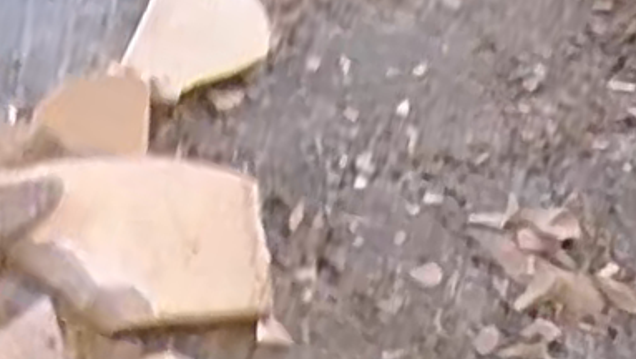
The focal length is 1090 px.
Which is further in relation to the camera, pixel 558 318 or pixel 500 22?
pixel 500 22

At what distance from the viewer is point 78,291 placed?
0.513 meters

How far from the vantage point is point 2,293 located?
514 mm

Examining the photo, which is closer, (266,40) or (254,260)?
(254,260)

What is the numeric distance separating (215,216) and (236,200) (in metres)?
0.013

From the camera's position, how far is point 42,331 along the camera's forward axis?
0.501 m

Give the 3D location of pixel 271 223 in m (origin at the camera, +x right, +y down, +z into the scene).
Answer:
(-0.023, 0.022, 0.544)

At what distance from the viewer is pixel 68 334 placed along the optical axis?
19.95 inches

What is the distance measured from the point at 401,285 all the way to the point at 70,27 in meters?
0.227

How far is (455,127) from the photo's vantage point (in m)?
0.572

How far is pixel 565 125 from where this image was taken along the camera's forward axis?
57.8cm

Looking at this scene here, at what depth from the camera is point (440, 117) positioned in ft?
1.884

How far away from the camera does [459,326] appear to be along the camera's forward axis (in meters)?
0.525

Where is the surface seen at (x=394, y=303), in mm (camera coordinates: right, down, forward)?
(37, 60, 526)

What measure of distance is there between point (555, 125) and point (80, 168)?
24.7cm

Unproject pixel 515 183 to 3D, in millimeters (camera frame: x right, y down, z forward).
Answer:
(101, 2, 560)

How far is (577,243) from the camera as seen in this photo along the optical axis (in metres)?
0.542

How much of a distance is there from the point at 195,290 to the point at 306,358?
62mm

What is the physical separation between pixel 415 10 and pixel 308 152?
10.8 cm

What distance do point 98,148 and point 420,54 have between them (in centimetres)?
18.0

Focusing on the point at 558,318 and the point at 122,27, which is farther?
the point at 122,27
